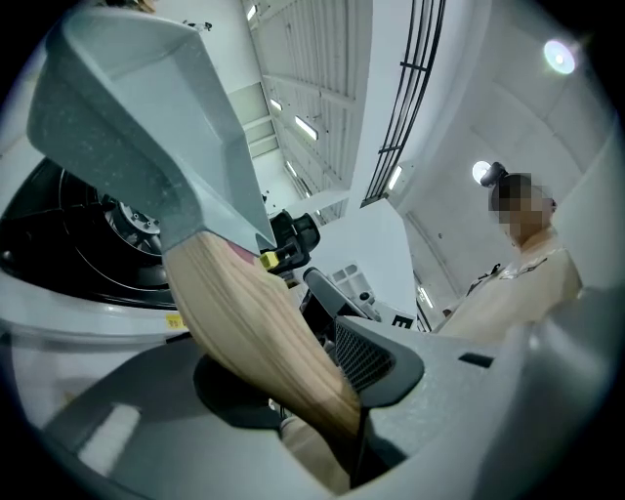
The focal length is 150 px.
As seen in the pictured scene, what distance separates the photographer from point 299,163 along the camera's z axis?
525.1 centimetres

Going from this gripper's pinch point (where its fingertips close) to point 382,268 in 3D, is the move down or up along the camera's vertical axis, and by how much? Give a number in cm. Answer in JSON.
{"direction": "down", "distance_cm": 36.5}

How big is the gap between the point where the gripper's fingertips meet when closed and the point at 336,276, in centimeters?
284.4

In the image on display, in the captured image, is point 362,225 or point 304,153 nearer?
point 362,225

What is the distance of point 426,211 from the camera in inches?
171.45

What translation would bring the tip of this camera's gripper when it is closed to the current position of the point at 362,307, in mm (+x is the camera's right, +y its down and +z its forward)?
(76, 44, 119)

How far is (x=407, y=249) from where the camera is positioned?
3117 mm

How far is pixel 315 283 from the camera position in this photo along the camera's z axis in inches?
8.23

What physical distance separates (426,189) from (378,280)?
146.06 inches

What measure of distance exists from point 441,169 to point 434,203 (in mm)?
1168

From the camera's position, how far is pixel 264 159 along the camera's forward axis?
5.765 metres

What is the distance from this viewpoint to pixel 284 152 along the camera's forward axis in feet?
18.359

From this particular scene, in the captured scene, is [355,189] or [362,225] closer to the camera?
[355,189]

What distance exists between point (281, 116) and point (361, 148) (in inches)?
178.76

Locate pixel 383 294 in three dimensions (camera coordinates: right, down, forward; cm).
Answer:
(146.1, 94.7, 280.4)

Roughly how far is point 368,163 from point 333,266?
2.051 m

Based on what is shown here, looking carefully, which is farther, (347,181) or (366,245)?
(366,245)

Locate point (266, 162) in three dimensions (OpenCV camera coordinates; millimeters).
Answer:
(-2025, -3764, 5733)

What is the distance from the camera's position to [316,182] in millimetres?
4623

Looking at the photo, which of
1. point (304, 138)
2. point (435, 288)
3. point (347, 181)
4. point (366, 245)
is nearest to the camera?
point (347, 181)

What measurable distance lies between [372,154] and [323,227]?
1.836 m

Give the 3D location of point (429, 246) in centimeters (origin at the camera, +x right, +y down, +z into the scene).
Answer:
(440.5, -8.3, 472.5)

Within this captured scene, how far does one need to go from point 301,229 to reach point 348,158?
194.0 cm

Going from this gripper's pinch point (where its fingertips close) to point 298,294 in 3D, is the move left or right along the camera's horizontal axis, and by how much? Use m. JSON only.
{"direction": "left", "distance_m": 0.256}

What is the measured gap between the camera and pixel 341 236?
328.6 centimetres

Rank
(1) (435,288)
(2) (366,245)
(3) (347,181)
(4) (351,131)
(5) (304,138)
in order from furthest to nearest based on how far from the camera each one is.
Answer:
1. (1) (435,288)
2. (5) (304,138)
3. (2) (366,245)
4. (3) (347,181)
5. (4) (351,131)

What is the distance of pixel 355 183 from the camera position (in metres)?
2.582
